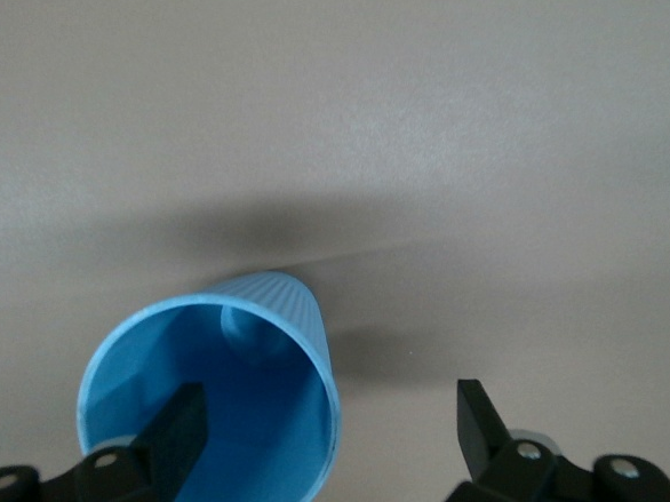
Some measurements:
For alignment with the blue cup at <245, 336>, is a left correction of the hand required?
yes
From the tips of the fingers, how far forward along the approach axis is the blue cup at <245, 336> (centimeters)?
Still 8.2 centimeters.
